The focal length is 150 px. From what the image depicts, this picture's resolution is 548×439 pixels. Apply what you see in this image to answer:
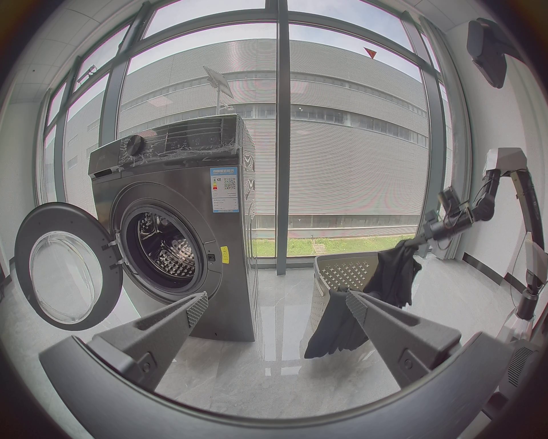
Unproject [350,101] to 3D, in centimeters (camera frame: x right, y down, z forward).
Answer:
(55.9, -86.2, 82.9)

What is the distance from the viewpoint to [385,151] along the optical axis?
948 millimetres

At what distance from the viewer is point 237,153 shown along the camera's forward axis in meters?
0.324

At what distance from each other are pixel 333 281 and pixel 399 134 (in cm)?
129.3

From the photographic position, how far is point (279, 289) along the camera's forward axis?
0.912m

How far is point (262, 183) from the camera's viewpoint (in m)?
0.986

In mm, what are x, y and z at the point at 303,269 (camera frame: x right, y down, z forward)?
(231, 395, 1126)

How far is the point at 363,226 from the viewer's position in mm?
1140

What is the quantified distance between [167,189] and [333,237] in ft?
3.747

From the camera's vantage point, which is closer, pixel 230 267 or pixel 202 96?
pixel 230 267

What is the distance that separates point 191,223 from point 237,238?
0.137m

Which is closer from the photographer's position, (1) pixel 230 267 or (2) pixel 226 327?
(1) pixel 230 267

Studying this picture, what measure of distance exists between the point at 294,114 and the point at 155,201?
0.959 meters

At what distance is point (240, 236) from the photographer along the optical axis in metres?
0.385

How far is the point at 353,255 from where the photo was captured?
0.648 metres

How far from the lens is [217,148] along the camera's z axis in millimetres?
307

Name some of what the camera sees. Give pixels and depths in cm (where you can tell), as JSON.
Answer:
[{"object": "drum", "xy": [162, 245]}, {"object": "basket", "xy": [342, 275], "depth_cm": 67.2}]

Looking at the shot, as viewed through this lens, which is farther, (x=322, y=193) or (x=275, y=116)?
(x=322, y=193)
